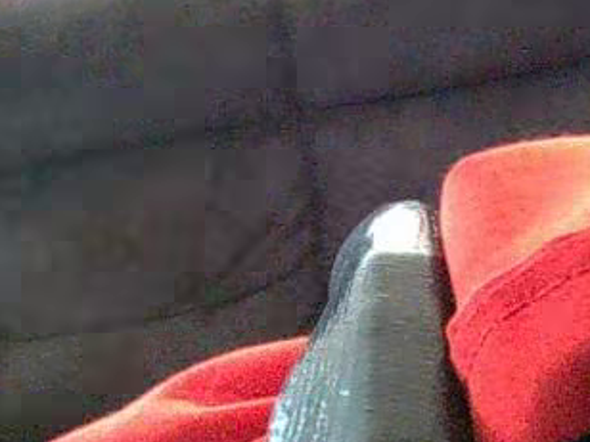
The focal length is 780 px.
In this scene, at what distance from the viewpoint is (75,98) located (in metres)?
0.85

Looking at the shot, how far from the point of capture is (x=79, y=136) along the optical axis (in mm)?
862

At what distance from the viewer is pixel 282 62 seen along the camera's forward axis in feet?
2.63

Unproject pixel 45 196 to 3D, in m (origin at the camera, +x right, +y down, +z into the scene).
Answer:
(-0.268, -0.028, 0.878)

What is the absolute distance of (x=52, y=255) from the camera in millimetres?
874

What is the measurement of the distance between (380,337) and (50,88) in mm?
851

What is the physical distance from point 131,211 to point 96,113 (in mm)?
110

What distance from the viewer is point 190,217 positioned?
2.753ft

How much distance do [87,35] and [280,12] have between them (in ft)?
0.68

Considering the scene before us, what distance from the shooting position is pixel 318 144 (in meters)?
0.81

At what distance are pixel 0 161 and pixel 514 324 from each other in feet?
2.94

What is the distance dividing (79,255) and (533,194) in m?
0.83

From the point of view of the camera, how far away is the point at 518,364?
0.181ft

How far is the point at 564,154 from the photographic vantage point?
8.1 centimetres

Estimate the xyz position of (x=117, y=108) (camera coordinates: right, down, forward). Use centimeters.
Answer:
(-18.6, -12.1, 84.6)

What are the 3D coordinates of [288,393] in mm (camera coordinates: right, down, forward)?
(0, 14, 66)

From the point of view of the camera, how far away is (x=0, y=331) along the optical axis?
0.89 m
